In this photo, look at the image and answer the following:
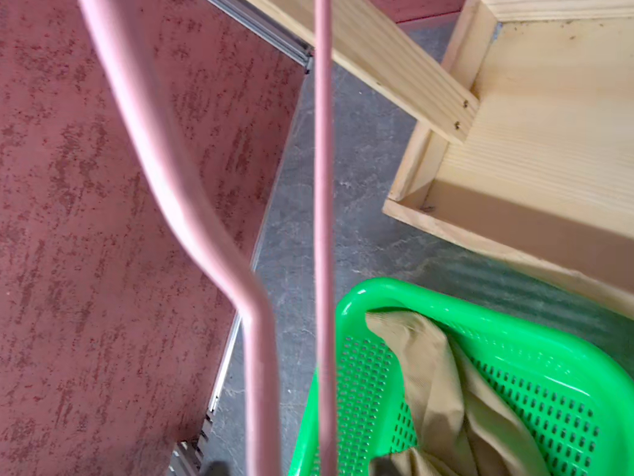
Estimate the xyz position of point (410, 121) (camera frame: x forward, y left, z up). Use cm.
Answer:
(52.9, -11.6, 13.6)

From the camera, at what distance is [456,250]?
1.472 ft

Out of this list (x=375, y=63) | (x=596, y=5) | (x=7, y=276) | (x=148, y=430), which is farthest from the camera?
(x=148, y=430)

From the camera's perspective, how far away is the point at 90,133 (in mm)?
567

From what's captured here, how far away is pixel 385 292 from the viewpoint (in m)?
0.389

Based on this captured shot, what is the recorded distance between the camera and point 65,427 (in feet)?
2.055

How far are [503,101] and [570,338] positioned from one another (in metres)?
0.254

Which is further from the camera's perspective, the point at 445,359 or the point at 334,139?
the point at 334,139

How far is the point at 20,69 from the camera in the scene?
501mm

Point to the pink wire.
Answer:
[254,338]

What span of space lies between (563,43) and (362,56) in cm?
21.4

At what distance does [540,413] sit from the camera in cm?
36.0

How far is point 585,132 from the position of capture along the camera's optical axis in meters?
0.382

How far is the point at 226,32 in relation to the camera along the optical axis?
672 mm

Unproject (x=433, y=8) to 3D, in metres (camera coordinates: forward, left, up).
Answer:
(0.546, -0.148, 0.274)

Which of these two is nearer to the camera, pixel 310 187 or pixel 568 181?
pixel 568 181

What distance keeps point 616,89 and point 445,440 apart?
0.320 m

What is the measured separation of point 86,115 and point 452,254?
0.509 m
